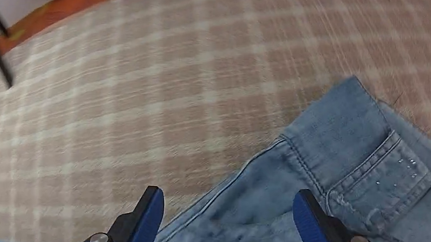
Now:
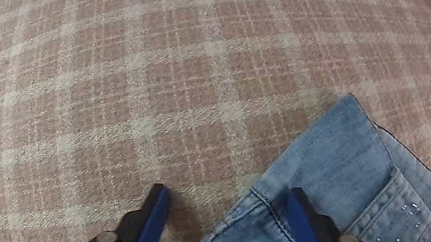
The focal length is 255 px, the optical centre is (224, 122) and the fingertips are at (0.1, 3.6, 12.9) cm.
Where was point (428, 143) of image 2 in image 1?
[428, 116]
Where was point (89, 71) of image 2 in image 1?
[172, 63]
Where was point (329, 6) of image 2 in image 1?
[342, 15]
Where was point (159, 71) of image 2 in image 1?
[222, 63]
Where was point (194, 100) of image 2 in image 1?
[244, 81]
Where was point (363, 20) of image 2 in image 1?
[370, 23]
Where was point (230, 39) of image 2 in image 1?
[269, 42]
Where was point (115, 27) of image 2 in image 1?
[190, 36]
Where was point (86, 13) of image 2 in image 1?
[168, 26]
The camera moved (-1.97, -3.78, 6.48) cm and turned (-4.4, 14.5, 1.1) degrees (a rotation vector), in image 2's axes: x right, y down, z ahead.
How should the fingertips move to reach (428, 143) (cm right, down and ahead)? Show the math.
Match in image 1: (428, 116)
Lens distortion: significant, but it mostly cancels in the depth
Without the rotation = (428, 116) rotated by (4.4, -14.5, -1.1) degrees = (339, 96)
Disparity in x = 339 - 428 = -89 px
Pixels from centre = 339 - 224 = 115 px
Depth = (focal length * move right - pixels from centre * move ahead) / disparity = (255 * (-1.97) - 115 * 6.48) / (-89) = (-502.35 - 745.2) / (-89) = -1247.55 / (-89) = 14.0 cm
Right of the camera ~ 14.8 cm
Down from the camera ~ 1.5 cm
From the fingertips = (right, down, depth) - fingertips = (14.8, 1.5, 14.0) - (0.1, 3.6, 12.9) = (14.7, -2.1, 1.1) cm
If I closed now, would that point be between the fingertips? no
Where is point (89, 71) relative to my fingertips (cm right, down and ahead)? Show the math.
Match in image 1: (172, 63)
Lens distortion: too large to triangulate
Estimated depth ~ 13.4 cm
Right of the camera ~ -8.1 cm
Down from the camera ~ -3.1 cm
From the fingertips = (right, down, depth) - fingertips = (-8.1, -3.1, 13.4) - (0.1, 3.6, 12.9) = (-8.2, -6.7, 0.5) cm
If I closed now, would that point be between the fingertips? no
